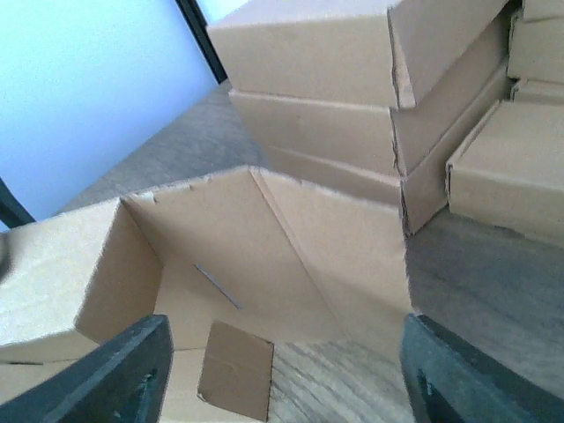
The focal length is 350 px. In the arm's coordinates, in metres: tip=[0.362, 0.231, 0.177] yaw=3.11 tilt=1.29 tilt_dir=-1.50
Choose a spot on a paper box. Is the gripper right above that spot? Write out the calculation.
Paper box: pixel (382, 140)
Where the gripper would land: below the image
Gap right in the image ≈ 0.054 m
Gap up in the image ≈ 0.172 m
Image right, in the arm's axes = (cos(yaw), sin(yaw)) = (cos(3.11), sin(3.11)) = (-1.000, 0.032)
Image up, in the arm's axes = (-sin(yaw), cos(yaw)) = (-0.032, -1.000)
Move = gap right × image right + gap up × image up = 0.054 × (-1.000, 0.032) + 0.172 × (-0.032, -1.000) = (-0.060, -0.170) m
Target = tip + move = (0.362, 0.231) + (-0.060, -0.170) = (0.302, 0.061) m
Length of the move = √((-0.060)² + (-0.170)²) = 0.180 m
Lined up (within 0.02 m)? 0.180 ≥ 0.02, so no
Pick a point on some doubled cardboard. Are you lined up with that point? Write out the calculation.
Doubled cardboard: pixel (418, 194)
Where the gripper would land: below the image
Gap right in the image ≈ 0.073 m
Gap up in the image ≈ 0.171 m
Image right, in the arm's axes = (cos(yaw), sin(yaw)) = (cos(3.11), sin(3.11)) = (-1.000, 0.032)
Image up, in the arm's axes = (-sin(yaw), cos(yaw)) = (-0.032, -1.000)
Move = gap right × image right + gap up × image up = 0.073 × (-1.000, 0.032) + 0.171 × (-0.032, -1.000) = (-0.078, -0.169) m
Target = tip + move = (0.362, 0.231) + (-0.078, -0.169) = (0.284, 0.062) m
Length of the move = √((-0.078)² + (-0.169)²) = 0.186 m
Lined up (within 0.02 m)? 0.186 ≥ 0.02, so no
